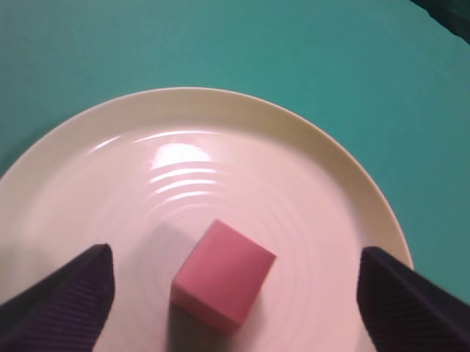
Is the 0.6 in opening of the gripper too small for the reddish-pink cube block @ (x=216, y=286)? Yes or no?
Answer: yes
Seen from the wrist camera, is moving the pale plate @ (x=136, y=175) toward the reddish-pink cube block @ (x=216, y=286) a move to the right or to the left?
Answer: right
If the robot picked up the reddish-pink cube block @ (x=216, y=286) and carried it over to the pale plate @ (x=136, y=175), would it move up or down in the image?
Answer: up
